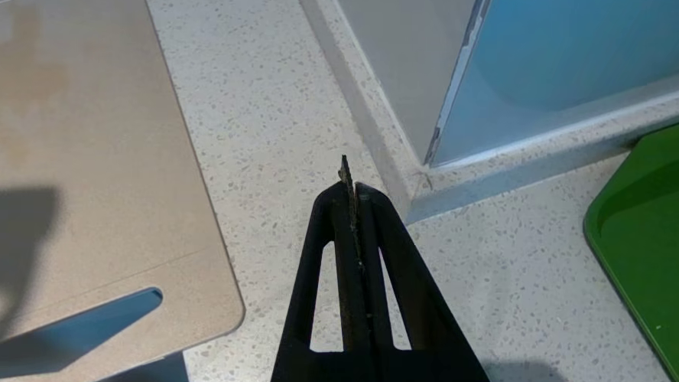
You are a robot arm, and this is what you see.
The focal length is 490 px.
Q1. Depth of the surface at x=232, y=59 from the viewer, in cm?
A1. Roughly 42.9 centimeters from the viewpoint.

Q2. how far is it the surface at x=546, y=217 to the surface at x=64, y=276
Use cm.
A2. Around 34.7 centimeters.

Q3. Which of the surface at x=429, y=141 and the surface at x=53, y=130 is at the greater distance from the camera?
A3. The surface at x=53, y=130 is the more distant one.

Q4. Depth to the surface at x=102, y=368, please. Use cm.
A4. Maybe 30.2 centimeters.

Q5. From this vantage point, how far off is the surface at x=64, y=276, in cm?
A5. 32.9 centimeters.

